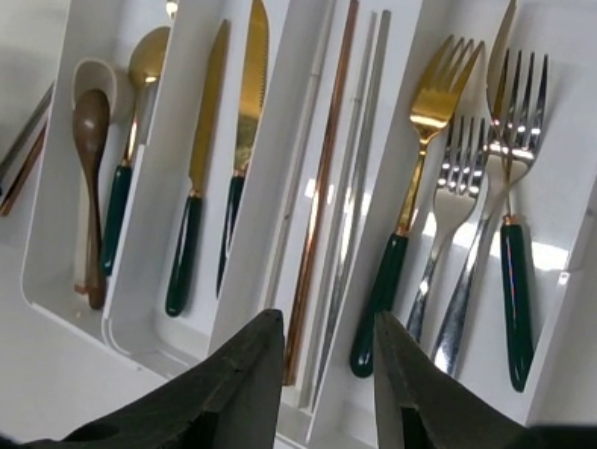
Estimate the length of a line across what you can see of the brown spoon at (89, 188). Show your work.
Physical size ≈ 14.8 cm
Edge pixels: (87, 288), (92, 90)
Size in the image = sqrt((92 - 87)^2 + (288 - 90)^2) = 198 px
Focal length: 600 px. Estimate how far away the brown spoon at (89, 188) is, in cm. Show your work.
Depth = focal length * physical size / size in the image = 600 * 14.8 / 198 = 44.8 cm
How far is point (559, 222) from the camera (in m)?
0.29
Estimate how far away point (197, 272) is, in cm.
39.8
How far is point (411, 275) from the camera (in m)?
0.32
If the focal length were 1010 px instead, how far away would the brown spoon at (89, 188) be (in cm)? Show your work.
Depth = focal length * physical size / size in the image = 1010 * 14.8 / 198 = 75.5 cm
